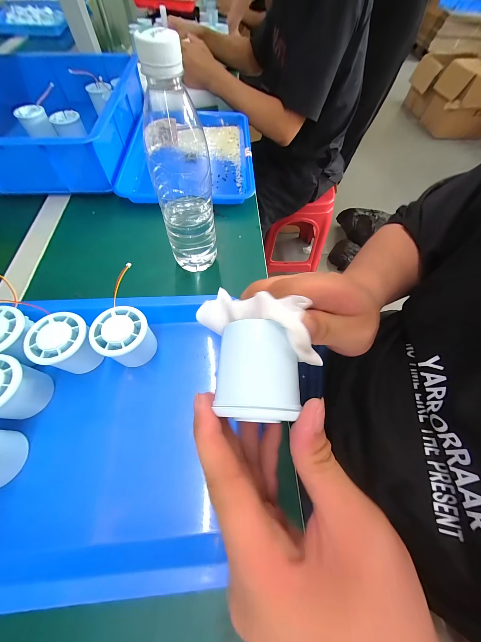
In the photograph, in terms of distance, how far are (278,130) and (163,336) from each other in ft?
2.043

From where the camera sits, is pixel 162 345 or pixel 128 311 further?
pixel 162 345

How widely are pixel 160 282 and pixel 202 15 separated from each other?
1163 mm

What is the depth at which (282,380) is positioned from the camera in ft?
0.420

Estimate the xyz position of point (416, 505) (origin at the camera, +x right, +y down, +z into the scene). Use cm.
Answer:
(16.7, 17.5, 21.4)

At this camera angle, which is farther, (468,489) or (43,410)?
(43,410)

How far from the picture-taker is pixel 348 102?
63.1 cm

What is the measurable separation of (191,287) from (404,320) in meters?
0.291

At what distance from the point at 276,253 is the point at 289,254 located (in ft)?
0.282

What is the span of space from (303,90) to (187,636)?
3.785 ft

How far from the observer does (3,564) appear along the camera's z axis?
6.93 inches

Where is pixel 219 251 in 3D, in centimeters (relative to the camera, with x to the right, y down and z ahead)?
(-3.4, -11.2, 36.6)

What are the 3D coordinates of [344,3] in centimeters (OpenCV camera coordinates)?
(24.6, -75.2, 53.2)

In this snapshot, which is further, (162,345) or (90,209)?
(90,209)

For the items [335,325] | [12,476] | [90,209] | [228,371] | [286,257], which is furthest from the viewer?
[286,257]

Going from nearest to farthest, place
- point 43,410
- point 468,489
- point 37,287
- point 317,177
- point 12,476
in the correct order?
1. point 468,489
2. point 12,476
3. point 43,410
4. point 37,287
5. point 317,177

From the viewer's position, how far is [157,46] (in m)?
0.152

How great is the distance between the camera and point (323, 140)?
65.4 centimetres

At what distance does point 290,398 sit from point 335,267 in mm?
1307

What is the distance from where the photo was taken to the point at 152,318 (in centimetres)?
28.0

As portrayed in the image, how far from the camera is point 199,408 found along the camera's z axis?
5.10 inches

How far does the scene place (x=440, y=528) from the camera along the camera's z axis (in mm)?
201

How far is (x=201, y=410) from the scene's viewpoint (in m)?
0.129
